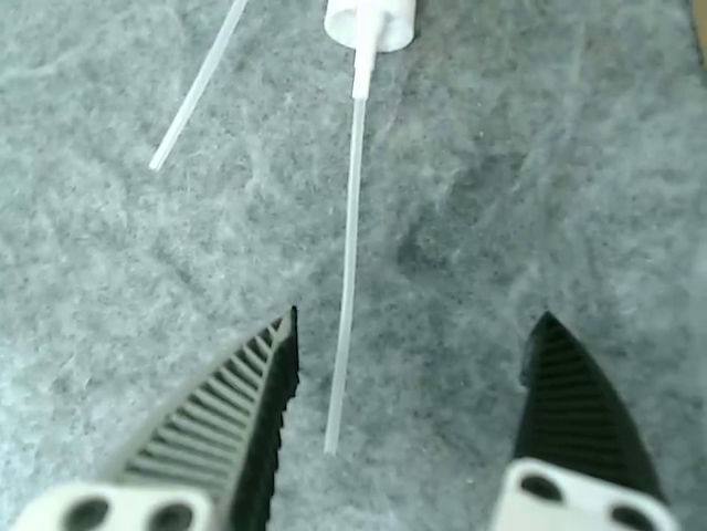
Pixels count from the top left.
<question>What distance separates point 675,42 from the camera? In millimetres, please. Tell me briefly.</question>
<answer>It's 121 mm away.</answer>
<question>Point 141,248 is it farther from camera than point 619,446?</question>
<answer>yes</answer>
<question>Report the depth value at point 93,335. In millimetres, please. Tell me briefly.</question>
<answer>Around 144 mm.</answer>
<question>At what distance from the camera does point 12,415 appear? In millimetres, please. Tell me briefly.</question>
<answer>Somewhere near 147 mm.</answer>
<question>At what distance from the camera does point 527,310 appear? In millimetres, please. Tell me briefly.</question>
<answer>Roughly 125 mm from the viewpoint.</answer>
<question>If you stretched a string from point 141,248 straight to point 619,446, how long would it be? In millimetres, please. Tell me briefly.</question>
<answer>I get 124 mm.</answer>
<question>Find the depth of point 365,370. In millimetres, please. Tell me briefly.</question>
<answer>I'd say 131 mm.</answer>
